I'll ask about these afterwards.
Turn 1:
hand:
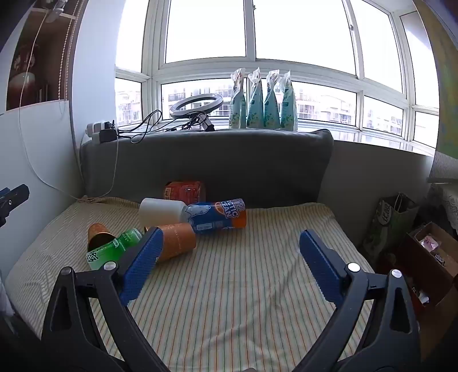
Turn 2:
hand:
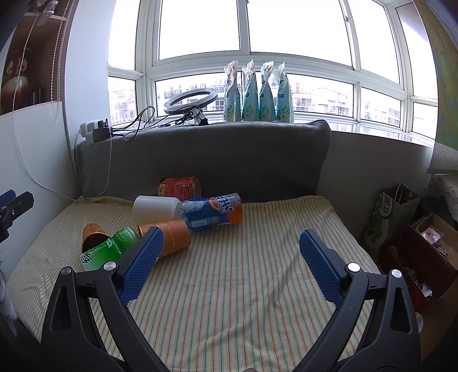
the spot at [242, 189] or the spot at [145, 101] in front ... spot at [242, 189]
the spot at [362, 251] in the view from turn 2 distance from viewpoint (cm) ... 23.6
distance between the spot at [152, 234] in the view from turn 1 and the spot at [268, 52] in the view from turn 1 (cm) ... 131.9
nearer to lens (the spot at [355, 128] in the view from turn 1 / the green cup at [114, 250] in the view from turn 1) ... green cup at [114, 250] in the view from turn 1
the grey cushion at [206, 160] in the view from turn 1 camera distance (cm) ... 45.1
